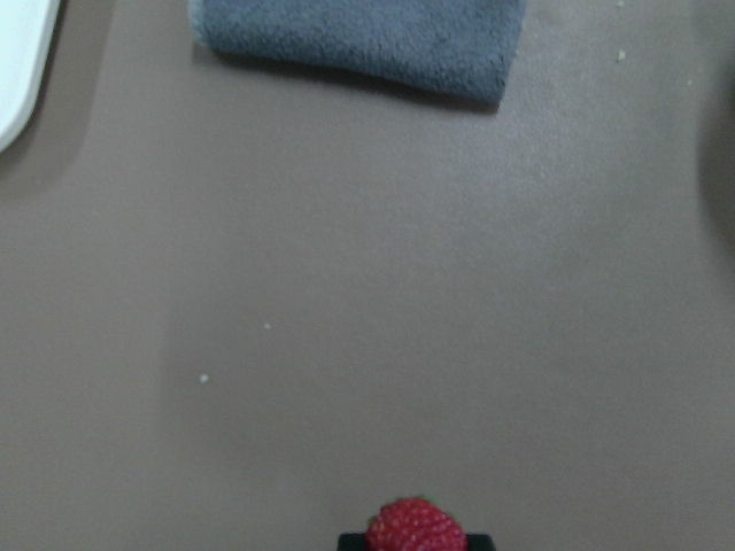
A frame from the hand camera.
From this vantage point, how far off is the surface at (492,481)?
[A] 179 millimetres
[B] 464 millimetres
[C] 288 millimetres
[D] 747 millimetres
[A]

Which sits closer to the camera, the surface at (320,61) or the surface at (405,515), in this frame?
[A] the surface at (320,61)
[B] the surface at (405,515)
[B]

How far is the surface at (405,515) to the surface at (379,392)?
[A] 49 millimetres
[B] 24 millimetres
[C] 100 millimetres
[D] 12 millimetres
[A]

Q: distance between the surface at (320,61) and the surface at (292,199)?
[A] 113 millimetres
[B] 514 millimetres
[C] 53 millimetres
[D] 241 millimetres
[C]

